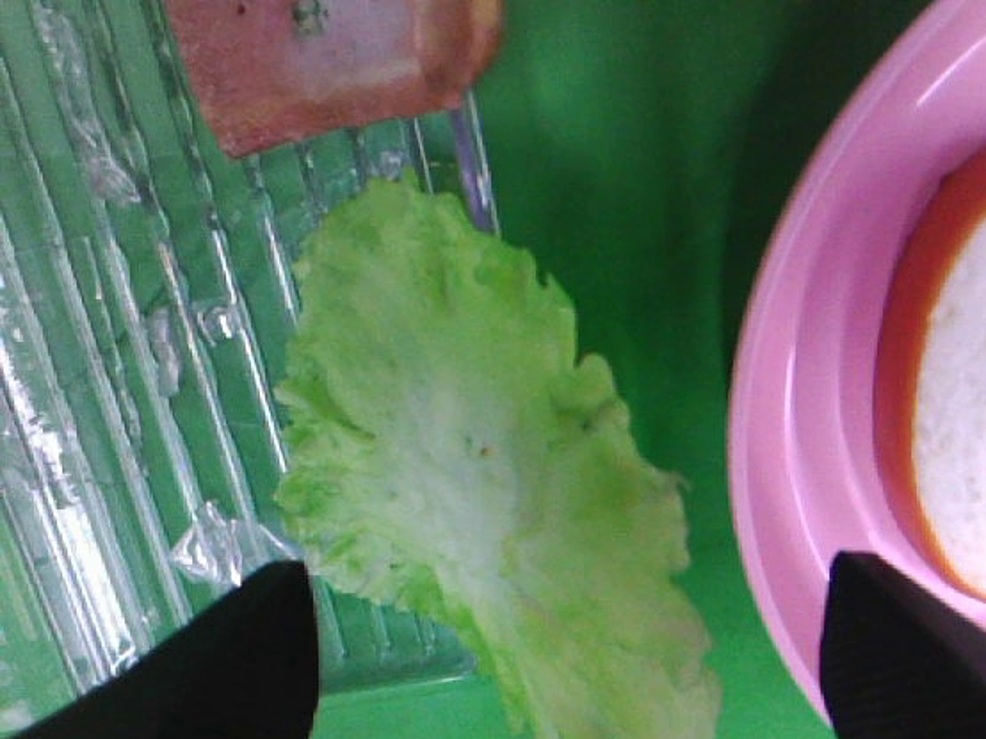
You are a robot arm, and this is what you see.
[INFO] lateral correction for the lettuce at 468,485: left
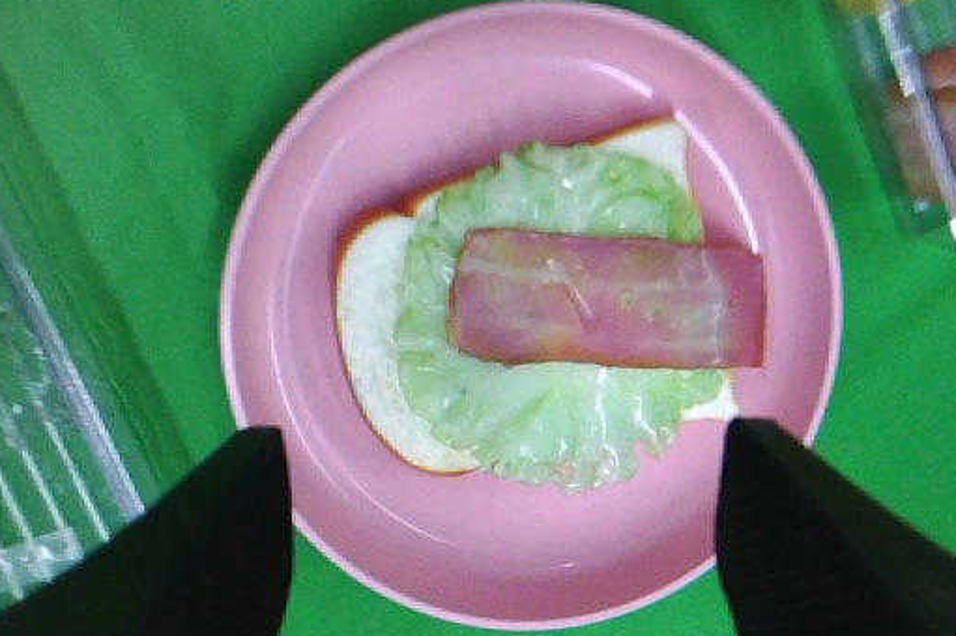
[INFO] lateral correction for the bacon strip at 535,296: right
